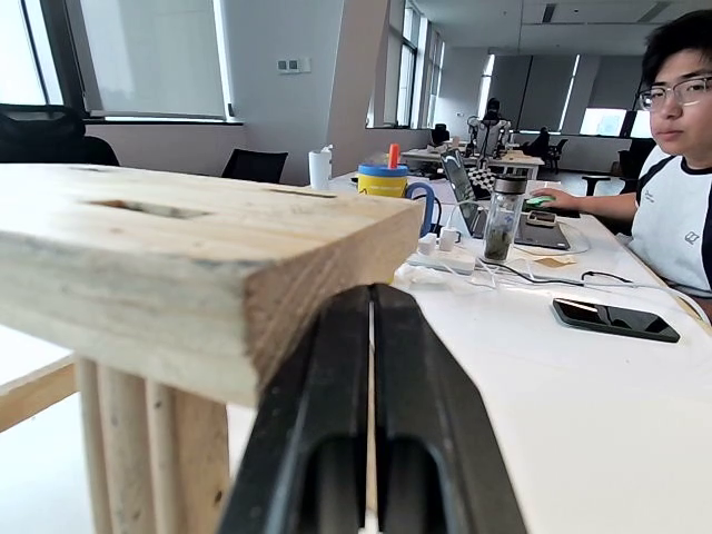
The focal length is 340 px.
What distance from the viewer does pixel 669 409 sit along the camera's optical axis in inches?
14.00

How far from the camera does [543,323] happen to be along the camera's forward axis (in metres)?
0.511

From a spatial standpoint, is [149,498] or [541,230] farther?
[541,230]

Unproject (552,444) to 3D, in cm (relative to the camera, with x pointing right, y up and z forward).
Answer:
(17.7, -15.0, 31.4)

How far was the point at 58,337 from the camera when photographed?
0.084m

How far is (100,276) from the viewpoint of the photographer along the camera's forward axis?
7.2 centimetres

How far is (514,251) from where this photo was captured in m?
0.785

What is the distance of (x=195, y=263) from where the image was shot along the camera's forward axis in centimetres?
6.5

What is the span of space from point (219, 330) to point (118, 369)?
1.60 inches

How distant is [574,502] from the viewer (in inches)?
10.40

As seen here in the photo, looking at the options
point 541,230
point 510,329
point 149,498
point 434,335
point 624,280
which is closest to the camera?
point 434,335

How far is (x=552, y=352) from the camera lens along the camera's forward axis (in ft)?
1.461

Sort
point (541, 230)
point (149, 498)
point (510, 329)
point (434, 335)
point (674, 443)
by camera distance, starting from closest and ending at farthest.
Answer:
point (434, 335) < point (149, 498) < point (674, 443) < point (510, 329) < point (541, 230)

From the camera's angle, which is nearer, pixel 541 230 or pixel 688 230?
pixel 688 230

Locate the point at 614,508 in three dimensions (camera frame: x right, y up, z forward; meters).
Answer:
(0.196, -0.176, 0.259)

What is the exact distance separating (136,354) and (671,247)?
983mm

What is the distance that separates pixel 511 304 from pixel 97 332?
577 mm

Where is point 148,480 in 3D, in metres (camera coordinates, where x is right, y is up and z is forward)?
(-0.062, -0.057, 0.098)

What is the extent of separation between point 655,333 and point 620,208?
0.734 meters

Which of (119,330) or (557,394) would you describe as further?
(557,394)

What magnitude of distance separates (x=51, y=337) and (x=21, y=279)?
1.6 cm

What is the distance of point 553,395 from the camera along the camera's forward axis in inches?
14.59
